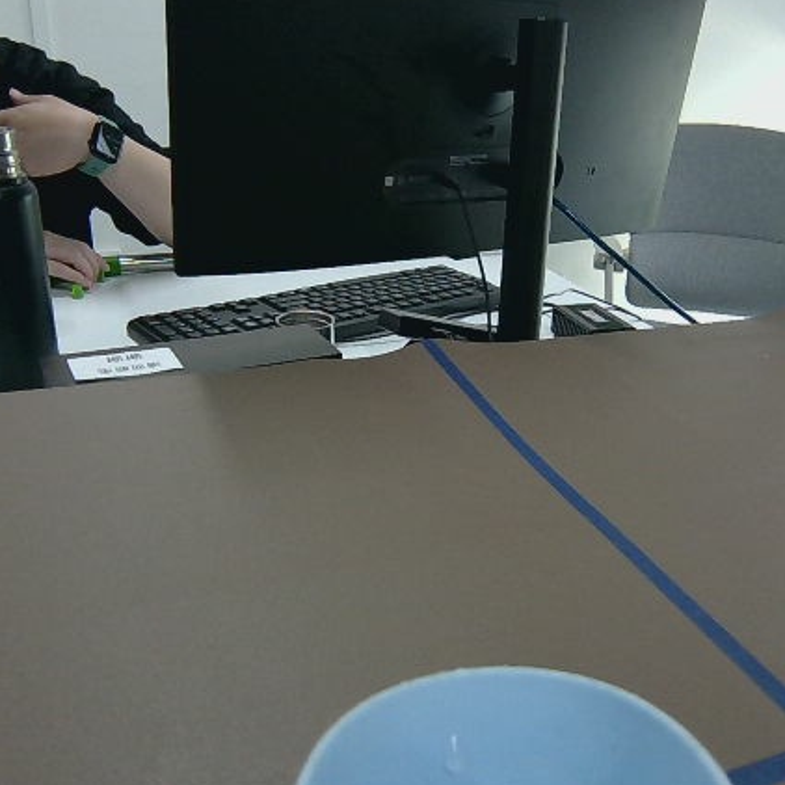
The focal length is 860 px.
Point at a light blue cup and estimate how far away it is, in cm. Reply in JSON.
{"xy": [486, 752], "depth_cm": 18.9}
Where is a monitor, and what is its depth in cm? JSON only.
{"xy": [345, 95], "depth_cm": 66.8}
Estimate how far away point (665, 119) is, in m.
0.856
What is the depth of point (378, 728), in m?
0.185
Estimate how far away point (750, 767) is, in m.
0.297
